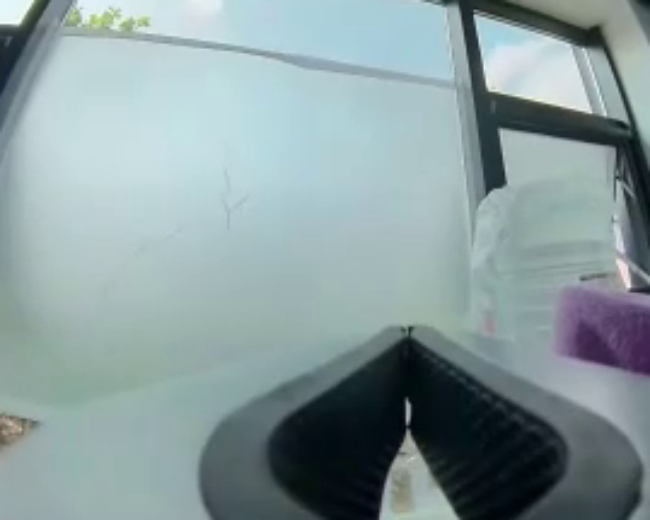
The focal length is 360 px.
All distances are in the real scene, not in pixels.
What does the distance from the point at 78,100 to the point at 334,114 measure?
2.896ft

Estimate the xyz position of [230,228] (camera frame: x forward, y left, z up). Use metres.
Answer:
(1.087, 0.276, 0.085)

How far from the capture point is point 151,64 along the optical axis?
1.117 metres

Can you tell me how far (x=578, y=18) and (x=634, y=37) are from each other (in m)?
0.331

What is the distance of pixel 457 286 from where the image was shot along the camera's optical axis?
114.3 cm

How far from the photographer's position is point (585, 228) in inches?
19.25

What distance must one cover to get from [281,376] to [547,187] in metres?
0.834

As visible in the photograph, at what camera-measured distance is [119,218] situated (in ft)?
3.453

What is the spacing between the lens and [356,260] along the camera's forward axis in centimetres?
111.7

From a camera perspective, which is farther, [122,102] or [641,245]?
[641,245]

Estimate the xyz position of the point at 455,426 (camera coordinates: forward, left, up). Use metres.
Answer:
(0.099, -0.034, -0.048)

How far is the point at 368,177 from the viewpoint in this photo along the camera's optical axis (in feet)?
3.787

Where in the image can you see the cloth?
[639,332]

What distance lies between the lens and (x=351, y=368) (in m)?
0.101

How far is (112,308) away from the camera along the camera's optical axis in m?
1.020

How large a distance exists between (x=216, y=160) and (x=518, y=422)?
3.768 feet

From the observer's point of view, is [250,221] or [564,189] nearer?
[564,189]

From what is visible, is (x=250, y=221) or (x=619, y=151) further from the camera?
(x=619, y=151)
